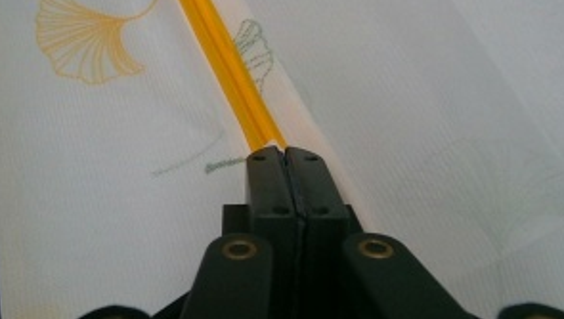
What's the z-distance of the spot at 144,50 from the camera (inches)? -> 6.0 in.
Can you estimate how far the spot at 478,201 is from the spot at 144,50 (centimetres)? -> 12.5 cm.
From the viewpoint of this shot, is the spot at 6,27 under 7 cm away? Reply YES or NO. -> NO.
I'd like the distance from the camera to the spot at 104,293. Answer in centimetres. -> 12.1 cm.
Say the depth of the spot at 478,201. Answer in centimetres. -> 13.1 cm.
